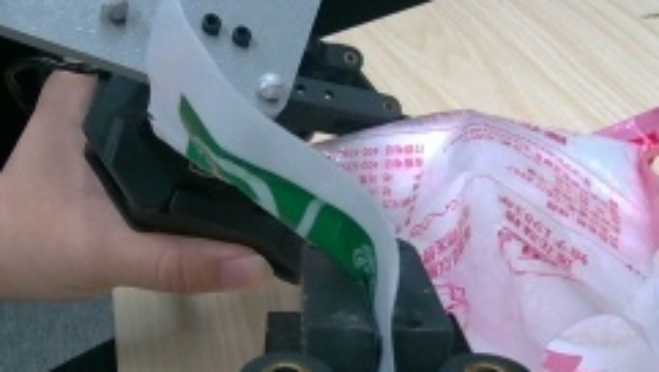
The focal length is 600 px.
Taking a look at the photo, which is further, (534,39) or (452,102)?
(534,39)

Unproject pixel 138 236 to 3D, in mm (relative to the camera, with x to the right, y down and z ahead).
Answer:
(-61, 16, 185)

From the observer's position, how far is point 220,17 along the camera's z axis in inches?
5.21

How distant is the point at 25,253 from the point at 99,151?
0.190 ft

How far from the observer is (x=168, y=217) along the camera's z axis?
173 mm

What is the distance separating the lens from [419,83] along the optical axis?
1.320 ft

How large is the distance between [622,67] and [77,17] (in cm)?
34.7

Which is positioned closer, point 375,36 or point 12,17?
point 12,17

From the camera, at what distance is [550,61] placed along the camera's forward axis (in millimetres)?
395

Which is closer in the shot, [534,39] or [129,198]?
[129,198]

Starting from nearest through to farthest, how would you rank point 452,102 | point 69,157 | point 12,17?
point 12,17
point 69,157
point 452,102

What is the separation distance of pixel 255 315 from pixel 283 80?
0.176 meters

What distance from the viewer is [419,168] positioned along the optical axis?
17.9cm

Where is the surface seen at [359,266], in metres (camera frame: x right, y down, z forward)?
(0.005, 0.013, 0.094)

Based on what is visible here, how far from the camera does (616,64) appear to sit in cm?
38.1

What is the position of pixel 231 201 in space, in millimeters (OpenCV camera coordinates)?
(-30, 5, 178)

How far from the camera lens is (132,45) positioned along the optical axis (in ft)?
0.398

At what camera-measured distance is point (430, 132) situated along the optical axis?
0.601 ft

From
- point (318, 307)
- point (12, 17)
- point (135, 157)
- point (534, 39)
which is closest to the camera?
point (318, 307)

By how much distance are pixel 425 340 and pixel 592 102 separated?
31.9 cm

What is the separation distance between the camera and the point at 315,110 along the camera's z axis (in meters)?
0.205

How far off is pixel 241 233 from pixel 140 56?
0.072m

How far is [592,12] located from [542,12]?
0.104 ft
